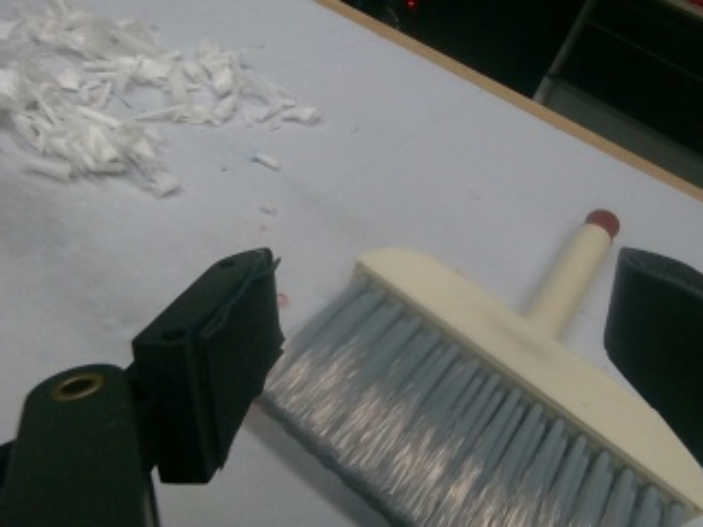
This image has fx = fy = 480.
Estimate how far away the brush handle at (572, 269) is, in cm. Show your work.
True size ≈ 2.3 cm
Edge pixels: (555, 259), (591, 280)
Size in pixels = √((591 − 555)² + (280 − 259)²) = 42 px
Depth = focal length × true size / size in pixels = 480 × 2.3 / 42 = 26.3 cm
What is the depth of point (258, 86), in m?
0.330
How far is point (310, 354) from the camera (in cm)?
17.9
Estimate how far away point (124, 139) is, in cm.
23.1
